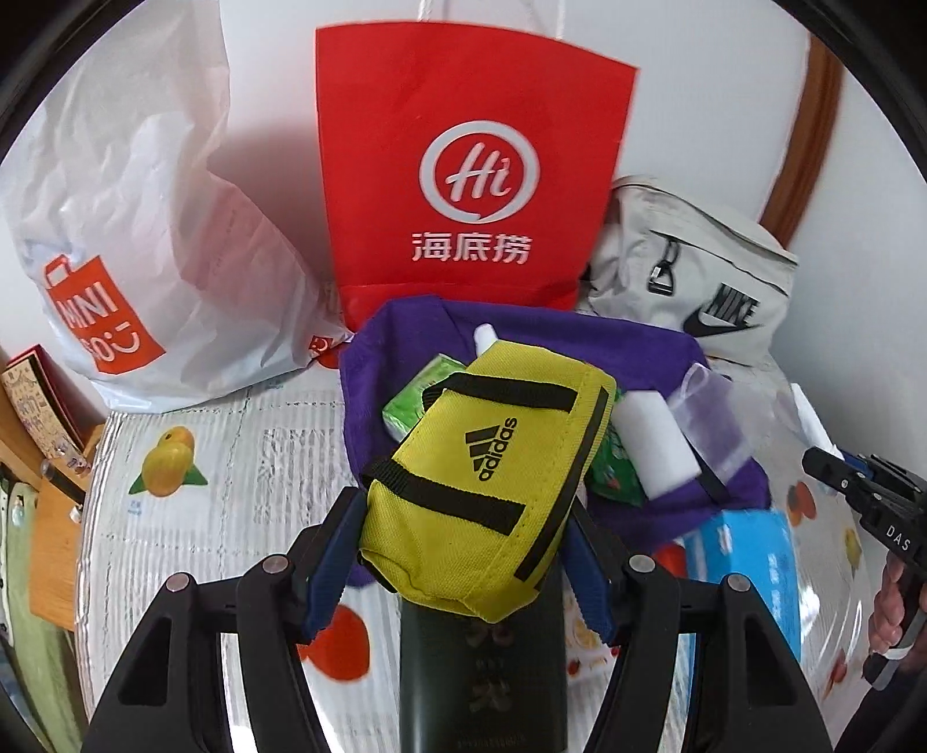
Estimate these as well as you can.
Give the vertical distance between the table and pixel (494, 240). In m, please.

0.098 metres

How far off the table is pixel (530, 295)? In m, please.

0.045 metres

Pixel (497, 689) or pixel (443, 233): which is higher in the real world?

pixel (443, 233)

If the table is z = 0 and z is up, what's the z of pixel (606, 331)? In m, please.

0.027 metres

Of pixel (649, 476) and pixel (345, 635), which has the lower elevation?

pixel (345, 635)

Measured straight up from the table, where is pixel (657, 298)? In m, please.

0.060 metres

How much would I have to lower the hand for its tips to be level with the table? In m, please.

0.106 metres

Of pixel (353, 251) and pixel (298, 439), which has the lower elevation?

pixel (298, 439)

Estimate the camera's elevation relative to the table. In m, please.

0.231 metres

